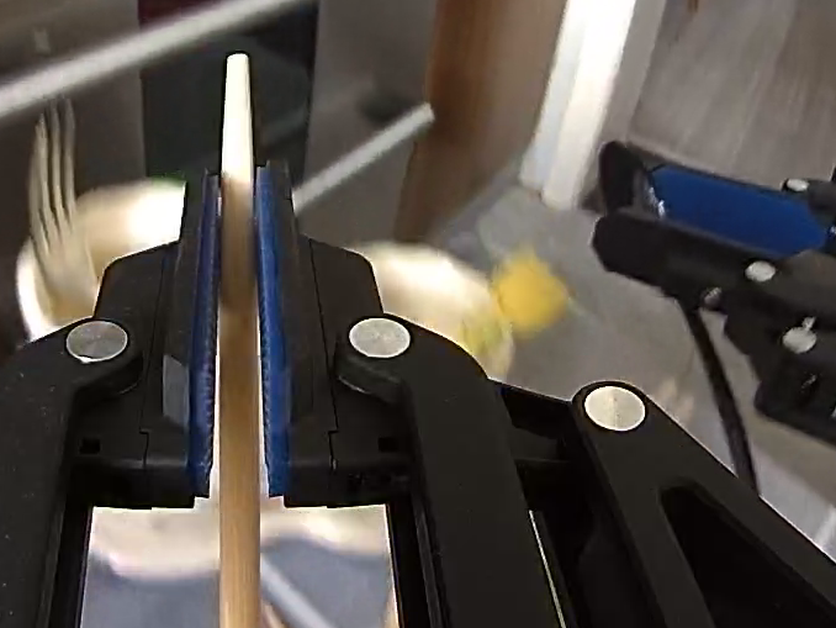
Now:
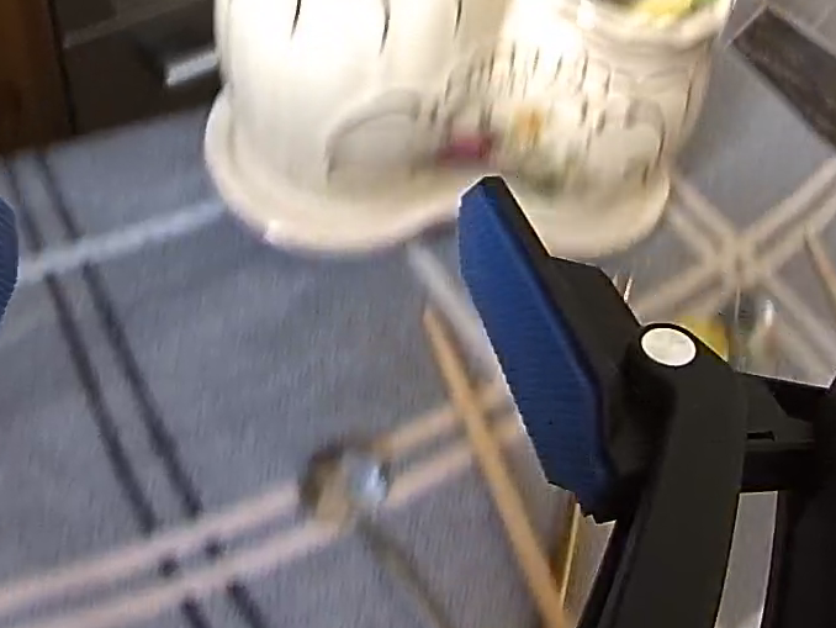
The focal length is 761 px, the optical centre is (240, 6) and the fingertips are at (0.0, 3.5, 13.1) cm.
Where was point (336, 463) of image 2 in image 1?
out of view
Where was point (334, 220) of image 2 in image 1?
[170, 551]
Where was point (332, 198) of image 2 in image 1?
[165, 533]
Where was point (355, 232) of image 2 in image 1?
[190, 559]
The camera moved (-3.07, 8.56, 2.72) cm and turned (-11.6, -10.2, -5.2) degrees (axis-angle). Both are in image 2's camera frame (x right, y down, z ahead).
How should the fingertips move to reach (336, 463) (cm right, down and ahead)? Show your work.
Same point in image 1: out of view, so can't triangulate
Estimated depth ≈ 20.6 cm
Right of the camera ≈ 3.0 cm
Down from the camera ≈ 14.3 cm
From the fingertips = (right, down, depth) − fingertips = (3.0, 14.3, 20.6) − (0.0, 3.5, 13.1) = (3.0, 10.8, 7.5) cm
Would closing now pinch that exact spot? no
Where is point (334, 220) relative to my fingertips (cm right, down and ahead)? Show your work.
Same point in image 1: (170, 551)
Lens distortion: too large to triangulate
Estimated depth ≈ 25.7 cm
Right of the camera ≈ 3.3 cm
Down from the camera ≈ 7.5 cm
From the fingertips = (right, down, depth) − fingertips = (3.3, 7.5, 25.7) − (0.0, 3.5, 13.1) = (3.3, 4.0, 12.6) cm
Would closing now pinch that exact spot? no
